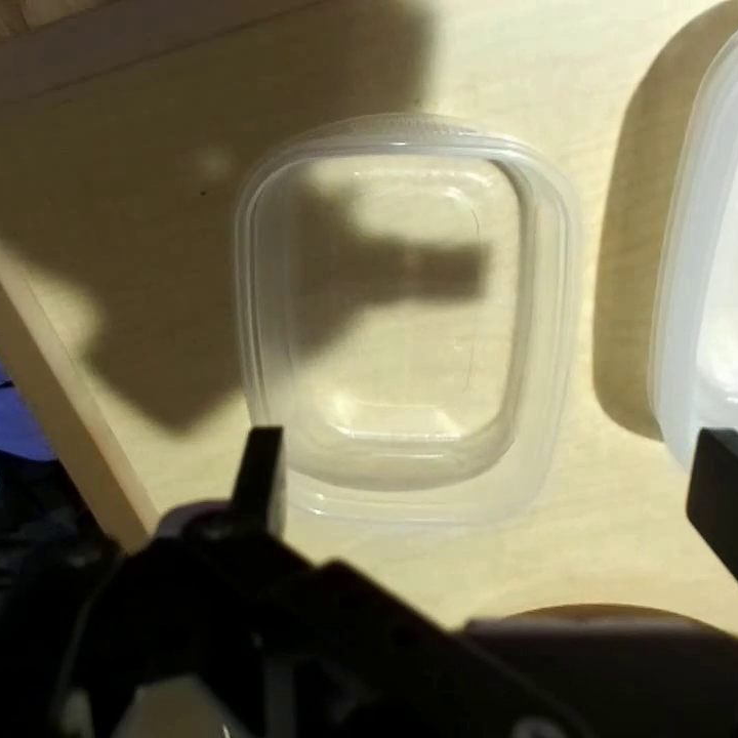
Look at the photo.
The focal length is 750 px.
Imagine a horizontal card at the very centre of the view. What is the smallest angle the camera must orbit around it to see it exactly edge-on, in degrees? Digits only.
58
